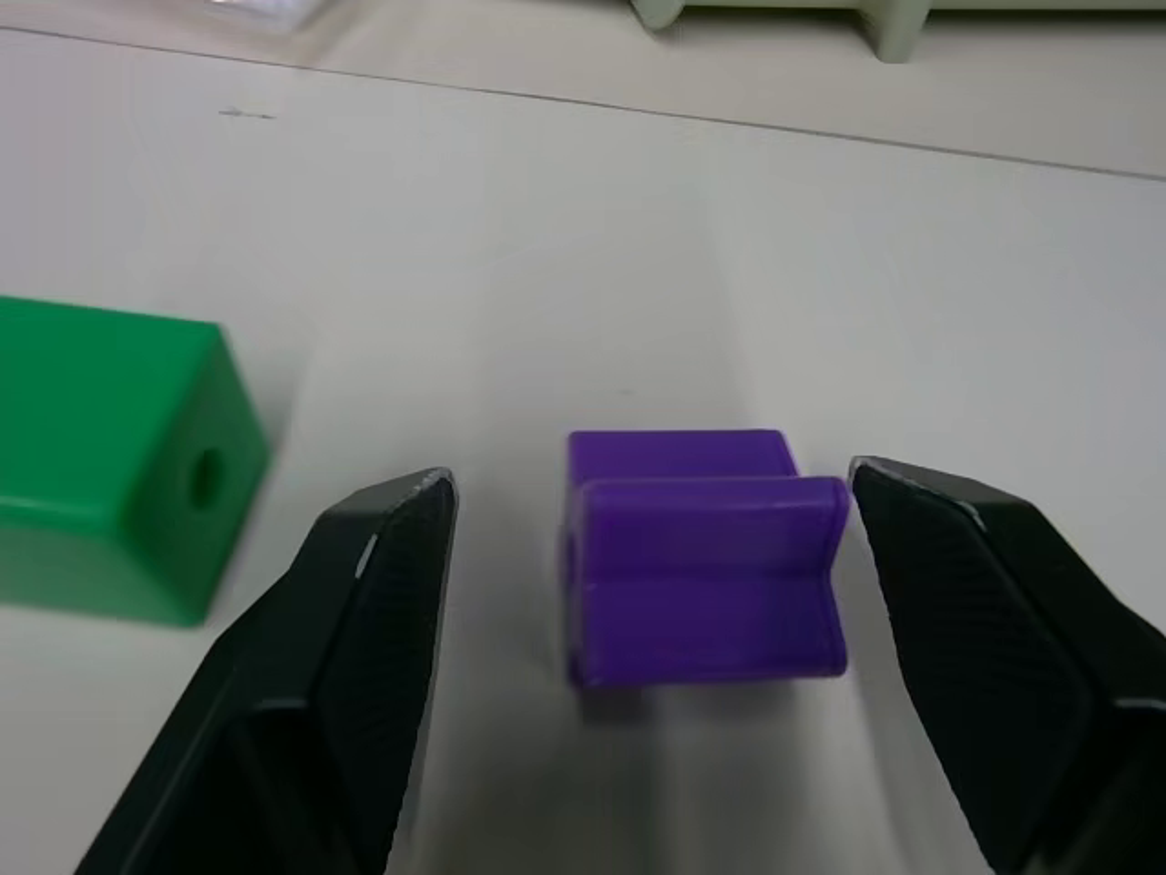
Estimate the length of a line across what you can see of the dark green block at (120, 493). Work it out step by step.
Real size ≈ 3.9 cm
Endpoints: (104, 617), (143, 315)
Size in pixels = √((143 − 104)² + (617 − 315)²) = 305 px
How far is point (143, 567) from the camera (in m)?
0.079
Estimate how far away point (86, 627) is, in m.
0.090
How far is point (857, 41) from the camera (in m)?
0.226
